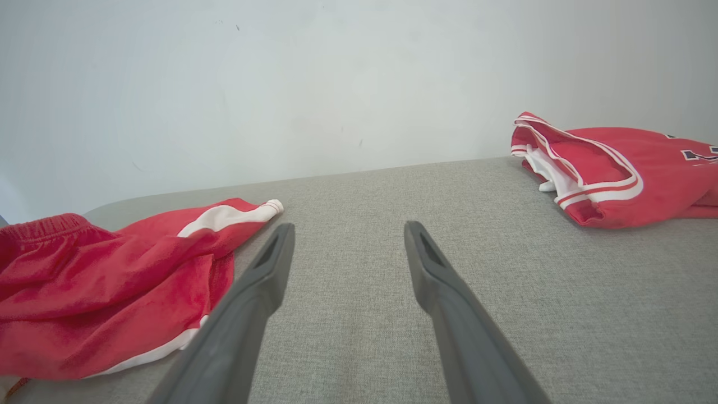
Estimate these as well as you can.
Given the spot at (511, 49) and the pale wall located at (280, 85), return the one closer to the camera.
The closer one is the spot at (511, 49).
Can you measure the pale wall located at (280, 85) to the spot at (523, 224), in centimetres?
About 50.3 cm apart.
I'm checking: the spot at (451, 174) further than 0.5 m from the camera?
no
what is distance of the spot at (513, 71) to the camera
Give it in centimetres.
Looks like 47.3 cm.
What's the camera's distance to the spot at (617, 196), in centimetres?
The camera is 21.3 cm from the spot at (617, 196).
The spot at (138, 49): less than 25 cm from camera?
no
